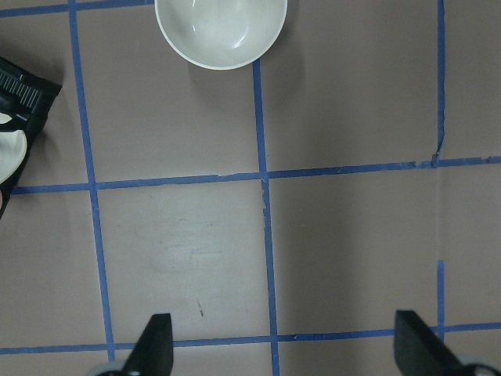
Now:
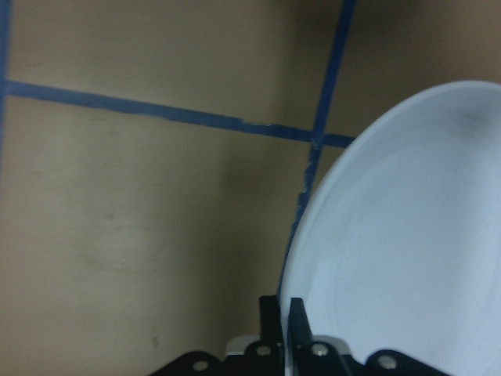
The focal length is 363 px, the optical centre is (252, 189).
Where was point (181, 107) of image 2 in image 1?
[183, 175]
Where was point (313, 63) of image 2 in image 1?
[249, 134]
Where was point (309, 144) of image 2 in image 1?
[260, 180]
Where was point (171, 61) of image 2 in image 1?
[173, 153]
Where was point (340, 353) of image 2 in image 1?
on the gripper
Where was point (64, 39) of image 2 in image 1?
[120, 157]
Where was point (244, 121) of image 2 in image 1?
[219, 175]
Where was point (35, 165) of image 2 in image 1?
[118, 222]
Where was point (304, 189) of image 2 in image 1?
[265, 206]
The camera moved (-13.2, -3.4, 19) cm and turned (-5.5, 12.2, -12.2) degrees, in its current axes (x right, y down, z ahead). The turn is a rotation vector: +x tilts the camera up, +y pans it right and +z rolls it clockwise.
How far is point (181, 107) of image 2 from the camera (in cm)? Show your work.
Same point in image 1: (183, 175)
Lens distortion: small
Without the rotation = (183, 175) rotated by (5.5, -12.2, 12.2) degrees = (106, 114)
Disparity in x = 106 - 181 = -75 px
Pixels from centre = 106 - 252 = -146 px
Depth = (focal length * move right - pixels from centre * move ahead) / disparity = (363 * (-13.2) - (-146) * 19) / (-75) = (-4791.6 - (-2774)) / (-75) = -2017.6 / (-75) = 26.9 cm
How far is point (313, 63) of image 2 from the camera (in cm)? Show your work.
Same point in image 1: (249, 134)
Lens distortion: small
Without the rotation = (249, 134) rotated by (5.5, -12.2, 12.2) degrees = (186, 88)
Disparity in x = 186 - 313 = -127 px
Pixels from centre = 186 - 252 = -66 px
Depth = (focal length * move right - pixels from centre * move ahead) / disparity = (363 * (-13.2) - (-66) * 19) / (-127) = (-4791.6 - (-1254)) / (-127) = -3537.6 / (-127) = 27.9 cm
